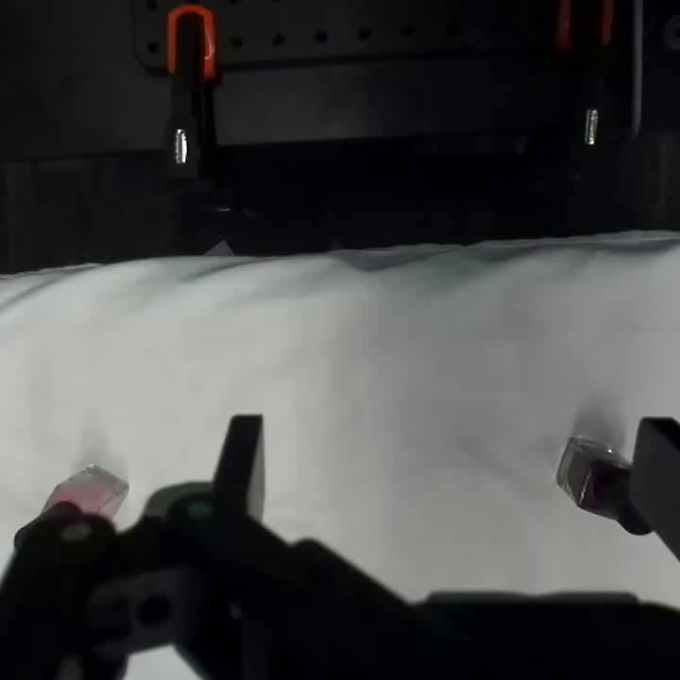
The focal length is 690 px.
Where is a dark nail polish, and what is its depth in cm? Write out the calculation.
Position in the image: (586, 476)
Endpoints: (594, 514), (622, 458)
Apparent span = sqrt((622 - 594)^2 + (514 - 458)^2) = 63 px
Real span: about 3.0 cm
Distance = focal length * real span / apparent span = 690 * 3.0 / 63 = 32.9 cm
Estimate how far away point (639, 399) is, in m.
0.367
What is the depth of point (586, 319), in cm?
36.7
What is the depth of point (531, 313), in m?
0.369
